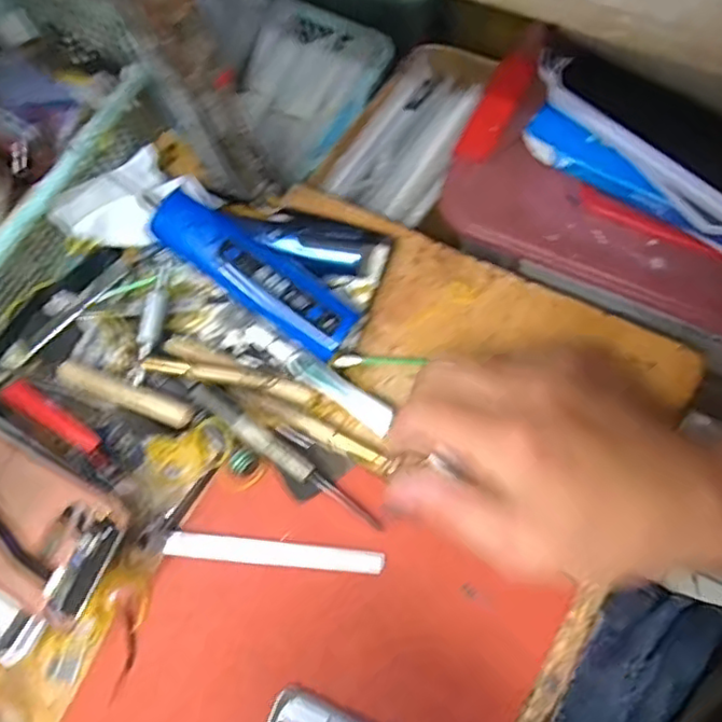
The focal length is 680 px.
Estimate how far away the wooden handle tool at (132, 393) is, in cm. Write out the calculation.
Edge pixels: (56, 368), (192, 420)
Physical size across the line of sight ~ 8.6 cm
Size in pixels = sqrt((192 - 56)**2 + (420 - 368)**2) = 146 px
Distance from the camera = focal length * physical size / size in pixels = 680 * 8.6 / 146 = 40.1 cm
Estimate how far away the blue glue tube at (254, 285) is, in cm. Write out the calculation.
Edge pixels: (159, 203), (346, 339)
Physical size across the line of sight ~ 13.1 cm
Size in pixels = sqrt((346 - 159)**2 + (339 - 203)**2) = 231 px
Distance from the camera = focal length * physical size / size in pixels = 680 * 13.1 / 231 = 38.6 cm
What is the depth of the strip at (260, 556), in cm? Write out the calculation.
Edge pixels: (165, 543), (385, 565)
Physical size across the line of sight ~ 11.9 cm
Size in pixels = sqrt((385 - 165)**2 + (565 - 543)**2) = 221 px
Distance from the camera = focal length * physical size / size in pixels = 680 * 11.9 / 221 = 36.6 cm
